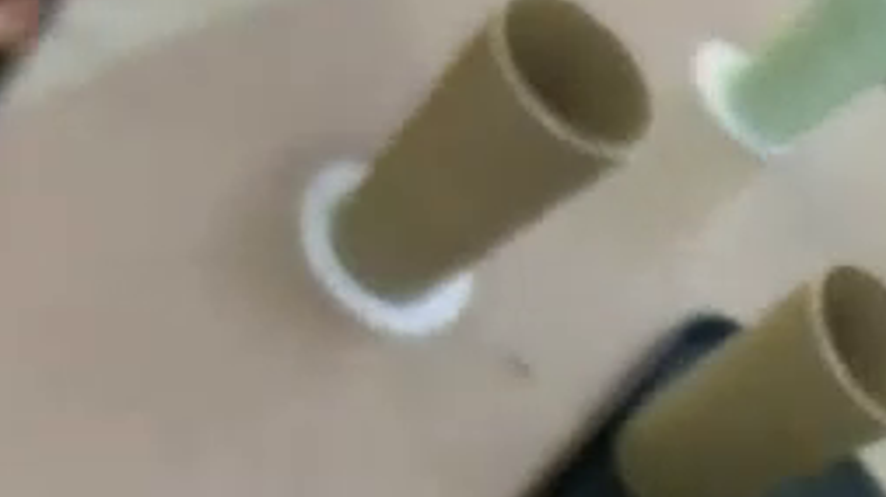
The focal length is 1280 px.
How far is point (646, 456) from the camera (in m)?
0.648
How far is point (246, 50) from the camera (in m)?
0.633
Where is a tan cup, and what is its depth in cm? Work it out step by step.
Location: (828, 379)
Endpoints: (736, 340), (806, 473)
Span in the image = sqrt((806 - 736)^2 + (473 - 340)^2) = 150 px
Actual span: about 7.1 cm
Depth = focal length * actual span / span in the image = 1280 * 7.1 / 150 = 60.6 cm
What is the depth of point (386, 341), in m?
0.610
